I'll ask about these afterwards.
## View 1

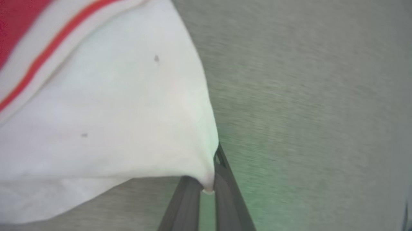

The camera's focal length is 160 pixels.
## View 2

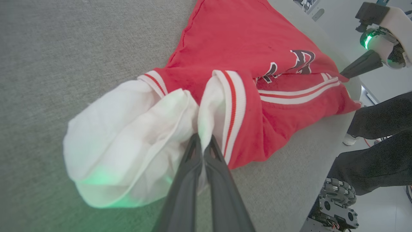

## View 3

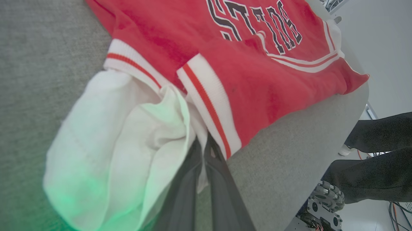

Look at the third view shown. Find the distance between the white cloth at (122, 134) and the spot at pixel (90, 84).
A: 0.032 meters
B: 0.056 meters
A
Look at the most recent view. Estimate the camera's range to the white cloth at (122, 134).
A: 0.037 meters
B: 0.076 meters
B
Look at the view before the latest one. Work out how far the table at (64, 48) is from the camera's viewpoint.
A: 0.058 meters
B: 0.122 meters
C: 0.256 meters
B
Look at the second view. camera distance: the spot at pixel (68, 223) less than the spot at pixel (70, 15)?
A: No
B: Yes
B
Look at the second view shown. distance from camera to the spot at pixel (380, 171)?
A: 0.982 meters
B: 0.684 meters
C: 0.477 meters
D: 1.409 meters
C
